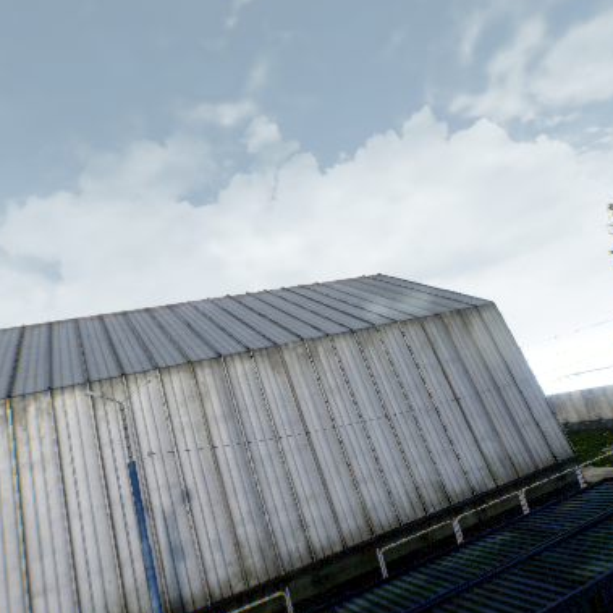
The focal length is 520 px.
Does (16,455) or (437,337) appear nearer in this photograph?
(16,455)

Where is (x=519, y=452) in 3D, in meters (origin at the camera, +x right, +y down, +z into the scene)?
(11.26, 7.70, 26.90)

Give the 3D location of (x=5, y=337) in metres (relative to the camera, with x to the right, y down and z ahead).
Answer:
(-17.10, 1.82, 30.24)

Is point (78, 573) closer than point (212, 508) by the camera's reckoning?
Yes

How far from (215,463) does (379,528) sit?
25.4 feet

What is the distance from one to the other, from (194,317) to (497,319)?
60.7 feet

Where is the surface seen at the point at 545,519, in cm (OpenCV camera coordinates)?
(737, 657, 1572)

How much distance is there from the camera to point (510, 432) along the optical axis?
27.3 metres

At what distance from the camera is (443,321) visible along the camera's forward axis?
2979 centimetres

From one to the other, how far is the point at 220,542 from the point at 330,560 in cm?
464

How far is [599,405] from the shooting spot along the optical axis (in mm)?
45149

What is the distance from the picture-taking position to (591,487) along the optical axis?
17623mm

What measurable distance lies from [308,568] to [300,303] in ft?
56.0

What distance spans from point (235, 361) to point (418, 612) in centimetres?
1500

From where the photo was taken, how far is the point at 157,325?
30.8 metres

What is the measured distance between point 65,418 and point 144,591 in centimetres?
733

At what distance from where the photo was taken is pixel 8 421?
20775mm

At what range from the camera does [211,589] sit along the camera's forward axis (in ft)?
65.3

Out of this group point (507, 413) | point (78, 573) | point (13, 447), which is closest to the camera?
point (78, 573)

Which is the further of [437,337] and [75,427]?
[437,337]

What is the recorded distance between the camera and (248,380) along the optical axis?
24475mm

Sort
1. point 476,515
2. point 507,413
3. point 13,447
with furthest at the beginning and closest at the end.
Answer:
point 507,413, point 476,515, point 13,447

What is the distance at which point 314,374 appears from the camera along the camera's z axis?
25659 millimetres
